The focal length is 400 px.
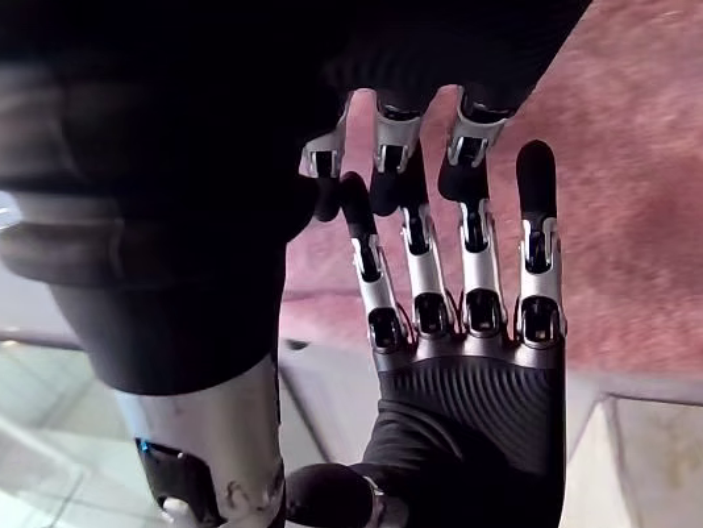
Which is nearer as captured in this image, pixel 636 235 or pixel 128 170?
pixel 128 170

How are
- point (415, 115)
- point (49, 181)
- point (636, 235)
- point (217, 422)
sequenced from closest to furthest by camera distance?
point (49, 181) < point (217, 422) < point (415, 115) < point (636, 235)

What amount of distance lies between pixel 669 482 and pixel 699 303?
183 mm

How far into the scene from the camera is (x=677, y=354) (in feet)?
0.90

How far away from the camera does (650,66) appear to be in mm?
183

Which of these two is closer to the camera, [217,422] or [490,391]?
[217,422]

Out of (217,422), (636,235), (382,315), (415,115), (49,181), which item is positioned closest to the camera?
(49,181)

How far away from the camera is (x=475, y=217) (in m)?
0.18

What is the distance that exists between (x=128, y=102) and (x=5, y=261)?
0.03 meters

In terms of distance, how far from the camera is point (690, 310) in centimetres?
25.4

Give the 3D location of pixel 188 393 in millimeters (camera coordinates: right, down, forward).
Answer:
(-28, 22, 66)

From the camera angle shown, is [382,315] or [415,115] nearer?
[415,115]

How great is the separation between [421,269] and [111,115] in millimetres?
155

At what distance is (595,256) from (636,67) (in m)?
0.11

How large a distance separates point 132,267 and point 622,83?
223mm

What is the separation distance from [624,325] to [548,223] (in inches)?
6.57

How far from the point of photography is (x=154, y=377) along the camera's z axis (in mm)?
63

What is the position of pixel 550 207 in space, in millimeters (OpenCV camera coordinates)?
(82, -23, 167)

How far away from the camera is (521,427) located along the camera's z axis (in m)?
0.17

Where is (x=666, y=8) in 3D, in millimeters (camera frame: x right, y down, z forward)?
(129, -105, 168)

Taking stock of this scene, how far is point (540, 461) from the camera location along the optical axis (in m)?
0.17

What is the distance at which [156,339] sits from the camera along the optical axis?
0.197ft

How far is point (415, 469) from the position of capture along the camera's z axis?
16.8 centimetres
